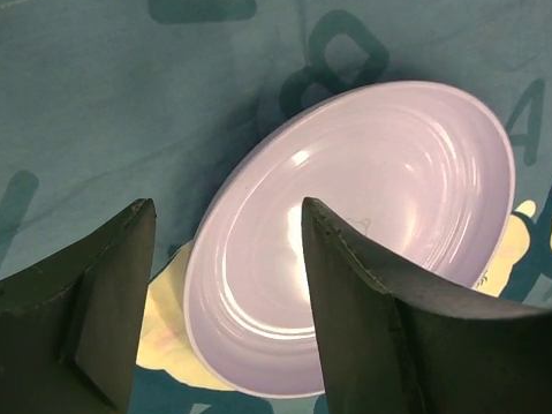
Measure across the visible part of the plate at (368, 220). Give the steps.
Real size: about 18.8 cm
Edge pixels: (189, 338), (498, 121)
Apparent size = sqrt((498 - 189)^2 + (338 - 121)^2) = 378 px
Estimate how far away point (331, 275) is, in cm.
10.7
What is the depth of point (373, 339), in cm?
7.5
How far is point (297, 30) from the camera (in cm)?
19.6
